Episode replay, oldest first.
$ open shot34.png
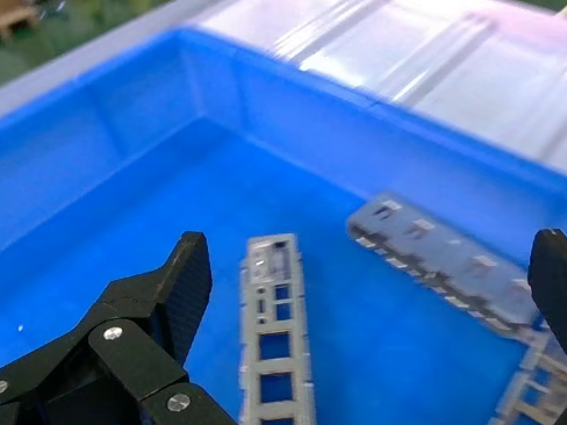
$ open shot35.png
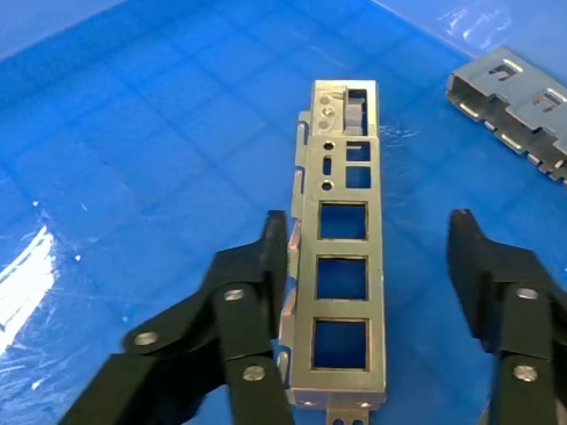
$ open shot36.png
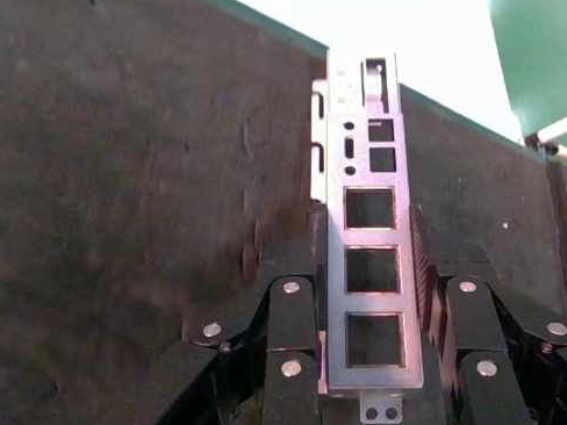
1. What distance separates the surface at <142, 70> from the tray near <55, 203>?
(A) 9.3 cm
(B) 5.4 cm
B
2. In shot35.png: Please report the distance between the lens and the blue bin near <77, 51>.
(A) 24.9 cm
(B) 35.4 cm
A
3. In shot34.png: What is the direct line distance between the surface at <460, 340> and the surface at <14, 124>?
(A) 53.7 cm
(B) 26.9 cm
B
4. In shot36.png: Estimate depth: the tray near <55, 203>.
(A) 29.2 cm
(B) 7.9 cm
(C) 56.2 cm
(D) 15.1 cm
D
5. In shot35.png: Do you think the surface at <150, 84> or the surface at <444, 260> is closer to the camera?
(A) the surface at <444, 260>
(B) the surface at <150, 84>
A
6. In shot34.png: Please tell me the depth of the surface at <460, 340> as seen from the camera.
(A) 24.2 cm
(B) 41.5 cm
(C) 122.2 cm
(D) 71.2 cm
A
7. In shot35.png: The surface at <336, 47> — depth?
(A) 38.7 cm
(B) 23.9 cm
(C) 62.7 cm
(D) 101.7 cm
B
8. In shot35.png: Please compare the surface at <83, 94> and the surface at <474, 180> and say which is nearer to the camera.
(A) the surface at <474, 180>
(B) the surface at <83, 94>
A
